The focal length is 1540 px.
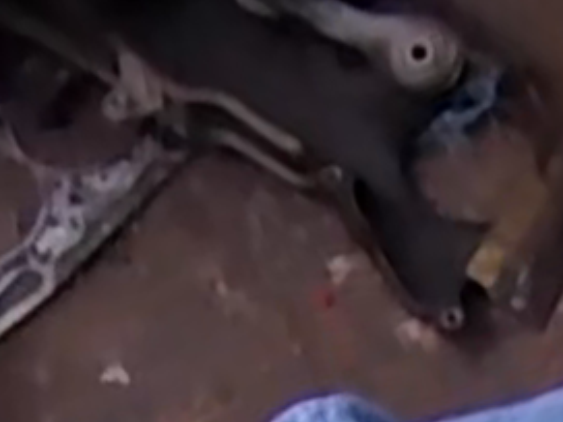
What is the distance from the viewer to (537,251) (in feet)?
2.728

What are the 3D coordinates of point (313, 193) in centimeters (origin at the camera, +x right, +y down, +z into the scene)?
(1.8, -0.9, 83.4)

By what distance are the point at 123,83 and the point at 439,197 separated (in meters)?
0.185

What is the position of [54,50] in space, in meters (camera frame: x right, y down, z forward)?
(-0.125, -0.088, 0.860)

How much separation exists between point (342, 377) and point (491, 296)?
0.299ft

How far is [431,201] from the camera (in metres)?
0.853

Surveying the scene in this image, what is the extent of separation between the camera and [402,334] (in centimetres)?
82.9

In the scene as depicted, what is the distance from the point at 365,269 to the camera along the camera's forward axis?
0.837 meters

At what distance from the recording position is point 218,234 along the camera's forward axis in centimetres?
85.2

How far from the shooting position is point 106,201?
0.864 metres

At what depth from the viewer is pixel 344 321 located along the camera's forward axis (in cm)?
83.4

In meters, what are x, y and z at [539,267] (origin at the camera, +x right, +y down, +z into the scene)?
(0.140, 0.031, 0.832)

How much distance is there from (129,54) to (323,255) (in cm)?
15.0

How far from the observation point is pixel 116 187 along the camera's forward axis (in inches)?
34.15

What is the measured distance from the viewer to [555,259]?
83.6 cm

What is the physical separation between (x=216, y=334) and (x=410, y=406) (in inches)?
4.42
